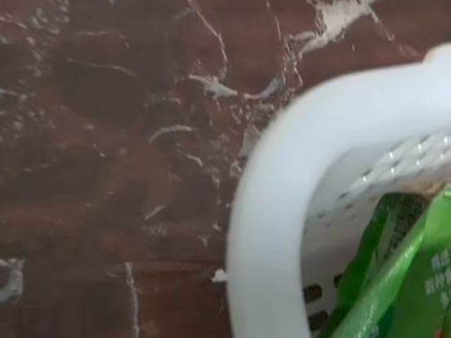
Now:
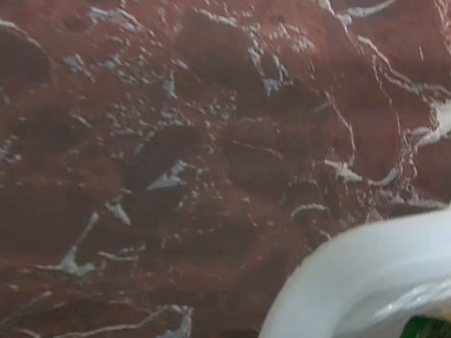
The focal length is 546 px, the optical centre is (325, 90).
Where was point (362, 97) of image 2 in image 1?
[233, 1]
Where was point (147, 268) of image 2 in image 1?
out of view
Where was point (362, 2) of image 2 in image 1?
out of view
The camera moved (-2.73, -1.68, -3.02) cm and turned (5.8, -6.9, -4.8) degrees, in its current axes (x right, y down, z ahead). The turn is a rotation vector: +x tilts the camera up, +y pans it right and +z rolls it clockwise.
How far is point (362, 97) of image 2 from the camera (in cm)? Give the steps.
Match in image 1: (233, 1)
Lens distortion: small, but non-square pixels can throw off triangulation
Depth ≈ 26.8 cm
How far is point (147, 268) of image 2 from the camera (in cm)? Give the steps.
Match in image 1: out of view, so can't triangulate
Depth ≈ 19.8 cm
